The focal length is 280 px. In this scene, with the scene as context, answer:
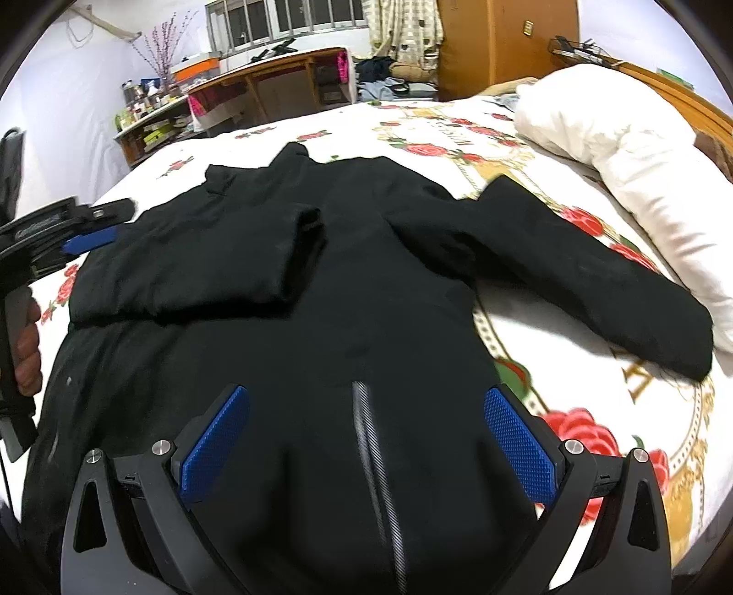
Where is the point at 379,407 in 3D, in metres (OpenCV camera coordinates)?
(0.009, 0.058, 0.156)

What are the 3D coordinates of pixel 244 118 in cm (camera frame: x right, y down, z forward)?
(-76.8, -120.7, 138.2)

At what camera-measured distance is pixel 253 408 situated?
16.1cm

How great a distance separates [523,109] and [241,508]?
87.7cm

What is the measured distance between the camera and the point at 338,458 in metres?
0.138

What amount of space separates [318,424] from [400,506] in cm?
6.7

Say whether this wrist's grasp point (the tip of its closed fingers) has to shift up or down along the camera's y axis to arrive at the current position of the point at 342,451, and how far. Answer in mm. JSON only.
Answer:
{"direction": "down", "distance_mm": 42}

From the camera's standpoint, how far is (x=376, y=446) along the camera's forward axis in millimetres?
141

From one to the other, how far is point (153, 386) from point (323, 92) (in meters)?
1.697

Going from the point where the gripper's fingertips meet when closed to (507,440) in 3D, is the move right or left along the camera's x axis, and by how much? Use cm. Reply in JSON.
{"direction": "right", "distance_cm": 5.1}

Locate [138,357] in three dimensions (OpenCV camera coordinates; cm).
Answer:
(-20.6, 4.6, 19.3)

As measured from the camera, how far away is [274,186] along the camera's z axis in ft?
1.148

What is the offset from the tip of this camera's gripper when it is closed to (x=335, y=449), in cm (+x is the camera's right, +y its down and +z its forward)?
(-1.7, 4.2, 1.2)

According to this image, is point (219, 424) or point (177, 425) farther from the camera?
point (177, 425)

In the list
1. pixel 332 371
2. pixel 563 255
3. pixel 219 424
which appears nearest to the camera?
pixel 219 424

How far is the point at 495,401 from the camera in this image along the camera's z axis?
9.8cm

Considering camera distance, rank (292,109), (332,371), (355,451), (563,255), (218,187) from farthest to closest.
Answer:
(292,109), (218,187), (563,255), (332,371), (355,451)

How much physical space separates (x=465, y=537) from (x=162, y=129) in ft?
6.930

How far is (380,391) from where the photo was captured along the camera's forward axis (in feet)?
0.535

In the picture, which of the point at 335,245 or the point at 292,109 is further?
the point at 292,109

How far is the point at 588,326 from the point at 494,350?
97 mm

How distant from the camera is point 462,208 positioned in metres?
0.223

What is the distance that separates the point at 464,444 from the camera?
0.441ft

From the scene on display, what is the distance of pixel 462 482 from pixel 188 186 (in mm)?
759

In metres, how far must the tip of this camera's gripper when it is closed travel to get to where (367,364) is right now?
0.047

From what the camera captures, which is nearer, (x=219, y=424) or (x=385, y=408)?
(x=219, y=424)

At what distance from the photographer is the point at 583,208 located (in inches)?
14.20
